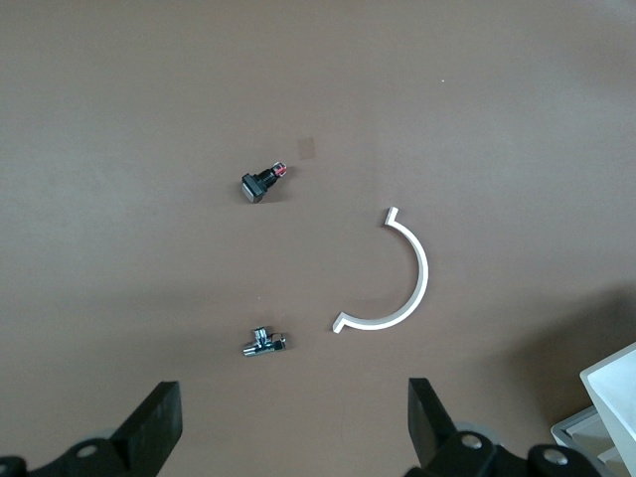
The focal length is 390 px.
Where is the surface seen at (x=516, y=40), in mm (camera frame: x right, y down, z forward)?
(280, -291, 548)

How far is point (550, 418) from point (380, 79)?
565 millimetres

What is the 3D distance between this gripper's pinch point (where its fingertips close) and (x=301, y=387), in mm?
434

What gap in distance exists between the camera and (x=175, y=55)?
54.2 cm

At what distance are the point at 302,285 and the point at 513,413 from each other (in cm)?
37.3

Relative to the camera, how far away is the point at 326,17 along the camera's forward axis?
542 mm

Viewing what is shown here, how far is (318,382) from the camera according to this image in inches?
22.45

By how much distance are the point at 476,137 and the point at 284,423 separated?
507 mm

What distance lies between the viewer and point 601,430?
1.823 ft

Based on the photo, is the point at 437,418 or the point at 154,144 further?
the point at 154,144

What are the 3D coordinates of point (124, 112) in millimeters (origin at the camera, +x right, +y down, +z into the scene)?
(-280, -186, 546)

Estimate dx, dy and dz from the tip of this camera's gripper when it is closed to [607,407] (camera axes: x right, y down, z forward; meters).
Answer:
(0.305, 0.108, 0.229)

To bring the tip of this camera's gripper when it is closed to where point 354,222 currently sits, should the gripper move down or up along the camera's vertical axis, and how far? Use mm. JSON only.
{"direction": "up", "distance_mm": 92}

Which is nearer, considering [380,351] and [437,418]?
[437,418]

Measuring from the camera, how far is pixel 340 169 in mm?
554

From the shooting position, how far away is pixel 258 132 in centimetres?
54.9

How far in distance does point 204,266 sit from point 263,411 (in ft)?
0.766

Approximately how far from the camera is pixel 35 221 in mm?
553

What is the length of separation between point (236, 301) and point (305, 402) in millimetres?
183

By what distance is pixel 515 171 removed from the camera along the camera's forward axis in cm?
55.8

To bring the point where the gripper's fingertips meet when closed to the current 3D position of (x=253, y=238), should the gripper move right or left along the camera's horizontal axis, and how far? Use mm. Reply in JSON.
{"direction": "left", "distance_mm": 87}

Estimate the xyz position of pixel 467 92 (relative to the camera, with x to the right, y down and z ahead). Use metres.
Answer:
(0.211, -0.216, 0.551)

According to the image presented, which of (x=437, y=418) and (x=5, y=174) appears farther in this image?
(x=5, y=174)

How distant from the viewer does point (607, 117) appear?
55.5 centimetres
